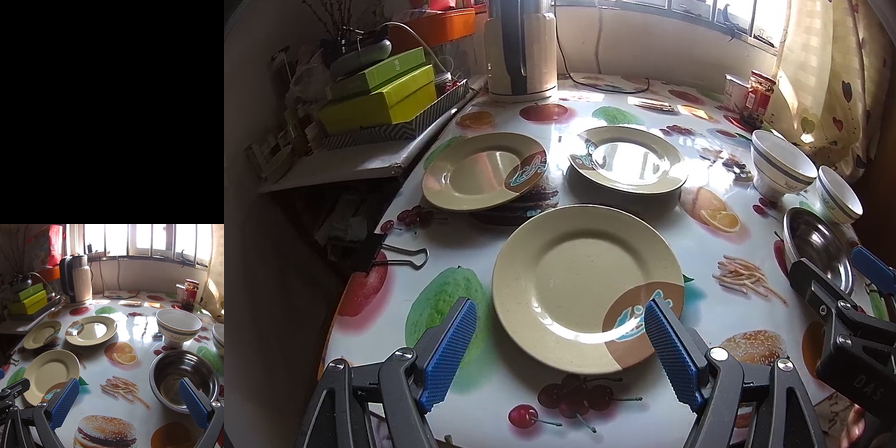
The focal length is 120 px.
Can you tell how far the electric kettle @ x=76, y=278 is from the camera, in mm? Leave out the unit.
464
What is the distance between the camera and the red sauce jar @ x=190, y=294, in mm? Leave out the unit.
402
What's the distance to pixel x=77, y=345 from the camera position, in mm? Leave out the unit.
299
Could you figure out which of pixel x=79, y=415 and the steel bowl @ x=169, y=383 is farther away?
steel bowl @ x=169, y=383
